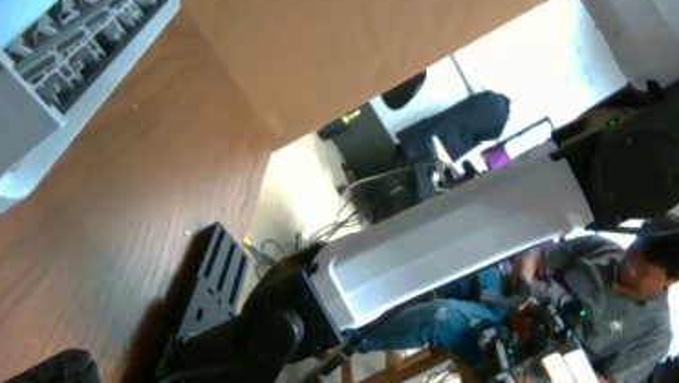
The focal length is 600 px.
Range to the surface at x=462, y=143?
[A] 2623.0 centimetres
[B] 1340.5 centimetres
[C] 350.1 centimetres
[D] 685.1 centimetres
[C] 350.1 centimetres
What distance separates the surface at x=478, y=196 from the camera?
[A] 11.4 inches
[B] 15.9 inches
[B] 15.9 inches
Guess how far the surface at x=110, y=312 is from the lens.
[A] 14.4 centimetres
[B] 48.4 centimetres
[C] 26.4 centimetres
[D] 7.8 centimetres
[B] 48.4 centimetres
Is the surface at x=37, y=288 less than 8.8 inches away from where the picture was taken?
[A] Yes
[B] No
[B] No
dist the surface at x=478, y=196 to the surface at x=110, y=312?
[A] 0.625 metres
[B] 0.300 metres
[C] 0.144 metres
[B] 0.300 metres
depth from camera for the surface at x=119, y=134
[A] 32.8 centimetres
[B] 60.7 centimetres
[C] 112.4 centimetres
[B] 60.7 centimetres
